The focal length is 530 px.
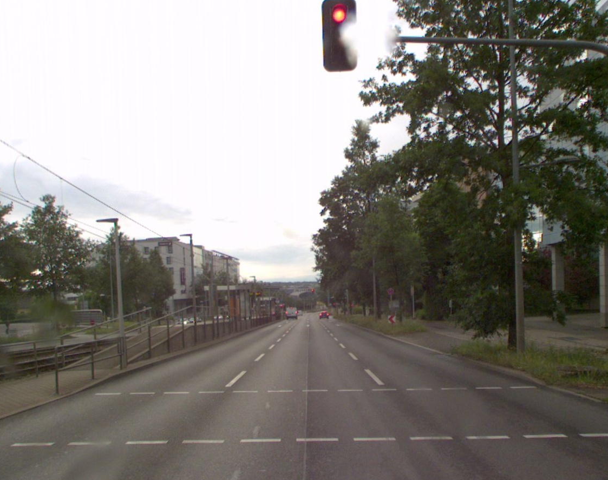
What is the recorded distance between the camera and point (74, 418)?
782 cm

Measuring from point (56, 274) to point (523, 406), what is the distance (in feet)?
164

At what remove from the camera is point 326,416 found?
7.49 m

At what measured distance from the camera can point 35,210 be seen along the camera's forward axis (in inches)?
2085

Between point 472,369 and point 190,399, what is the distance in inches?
298

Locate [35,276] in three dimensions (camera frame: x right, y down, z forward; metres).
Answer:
(-25.93, 3.54, 50.31)

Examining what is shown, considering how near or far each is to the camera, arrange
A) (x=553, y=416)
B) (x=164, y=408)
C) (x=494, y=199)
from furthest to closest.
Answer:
1. (x=494, y=199)
2. (x=164, y=408)
3. (x=553, y=416)

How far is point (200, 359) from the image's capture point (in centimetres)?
1756

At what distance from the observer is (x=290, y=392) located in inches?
394

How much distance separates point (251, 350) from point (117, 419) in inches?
553

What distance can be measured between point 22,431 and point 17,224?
136 feet

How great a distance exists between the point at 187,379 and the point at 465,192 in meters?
9.50

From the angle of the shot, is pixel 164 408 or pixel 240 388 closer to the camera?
pixel 164 408

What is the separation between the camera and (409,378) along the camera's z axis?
12.0 metres

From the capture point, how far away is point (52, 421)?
7.57 meters

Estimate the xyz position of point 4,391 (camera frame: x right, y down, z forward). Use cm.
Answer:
(-634, 315, 1068)

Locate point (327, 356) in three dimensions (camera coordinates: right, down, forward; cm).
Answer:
(80, 411, 1831)

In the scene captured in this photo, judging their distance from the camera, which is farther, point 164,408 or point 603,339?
point 603,339

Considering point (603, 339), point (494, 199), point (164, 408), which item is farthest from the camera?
point (603, 339)

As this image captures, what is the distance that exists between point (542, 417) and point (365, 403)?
2.72 metres

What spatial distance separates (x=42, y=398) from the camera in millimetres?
9729

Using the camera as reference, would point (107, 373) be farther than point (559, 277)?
No

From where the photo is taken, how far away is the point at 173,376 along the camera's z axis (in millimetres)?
13012
